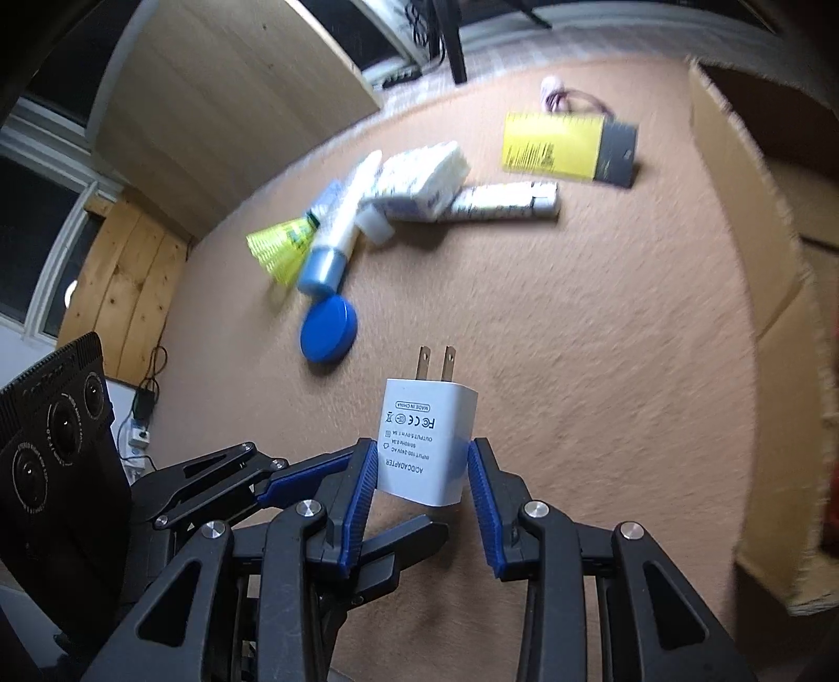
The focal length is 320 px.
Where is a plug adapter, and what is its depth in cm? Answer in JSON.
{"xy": [426, 422], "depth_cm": 12.0}
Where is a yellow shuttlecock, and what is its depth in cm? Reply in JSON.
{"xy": [281, 247], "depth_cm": 25.0}
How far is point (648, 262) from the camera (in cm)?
13.0
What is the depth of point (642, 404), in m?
0.12
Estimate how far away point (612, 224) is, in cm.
14.4
